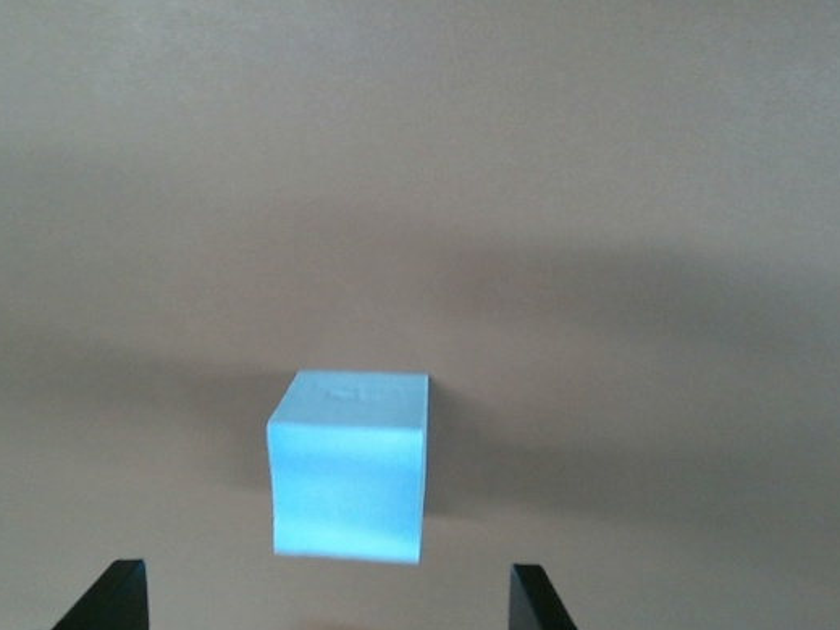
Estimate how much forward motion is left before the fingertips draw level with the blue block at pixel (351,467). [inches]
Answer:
3.2 in
